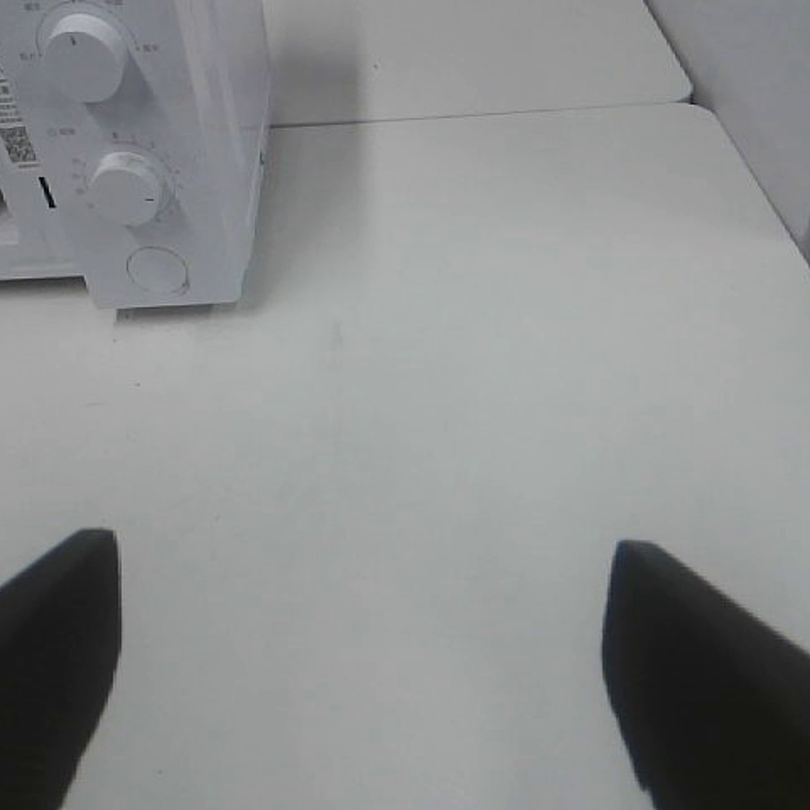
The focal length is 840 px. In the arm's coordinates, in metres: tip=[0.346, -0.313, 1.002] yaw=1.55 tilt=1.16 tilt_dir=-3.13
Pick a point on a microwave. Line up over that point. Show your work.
Microwave: at (102, 151)
Spot straight below the gripper: below the picture
Offset right in the picture ≈ -0.142 m
Offset up in the picture ≈ 0.333 m
Picture right, in the arm's axes = (cos(yaw), sin(yaw)) = (cos(1.55), sin(1.55)) = (0.021, 1.000)
Picture up, in the arm's axes = (-sin(yaw), cos(yaw)) = (-1.000, 0.021)
Move = offset right × picture right + offset up × picture up = -0.142 × (0.021, 1.000) + 0.333 × (-1.000, 0.021) = (-0.336, -0.135) m
Target = tip + move = (0.346, -0.313) + (-0.336, -0.135) = (0.010, -0.448) m
Distance to move = √((-0.336)² + (-0.135)²) = 0.362 m
Already lined up (within 0.02 m)? 0.362 ≥ 0.02, so no
